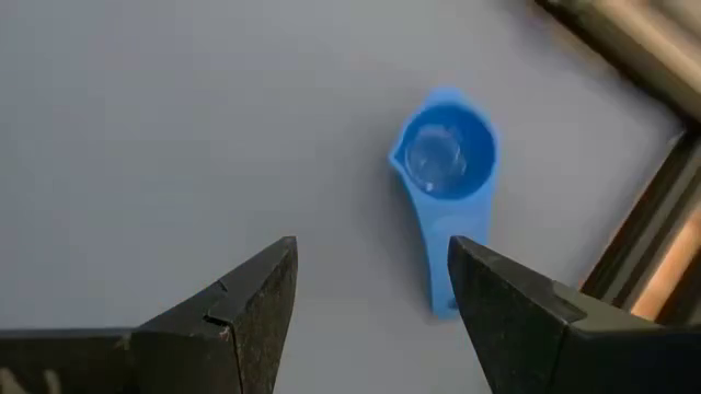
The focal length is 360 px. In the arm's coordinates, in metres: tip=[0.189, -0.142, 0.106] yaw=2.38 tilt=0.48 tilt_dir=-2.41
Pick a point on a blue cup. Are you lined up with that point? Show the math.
Blue cup: pixel (443, 164)
Spot straight below the gripper: (359, 250)
Error right in the picture ≈ 0.058 m
Error up in the picture ≈ 0.058 m
Picture right, in the arm's axes = (cos(yaw), sin(yaw)) = (cos(2.38), sin(2.38)) = (-0.724, 0.690)
Picture up, in the arm's axes = (-sin(yaw), cos(yaw)) = (-0.690, -0.724)
Move = error right × picture right + error up × picture up = 0.058 × (-0.724, 0.690) + 0.058 × (-0.690, -0.724) = (-0.082, -0.002) m
New position = tip + move = (0.189, -0.142) + (-0.082, -0.002) = (0.107, -0.144) m
Length of the move = √((-0.082)² + (-0.002)²) = 0.082 m
Lined up (within 0.02 m)? 0.082 ≥ 0.02, so no
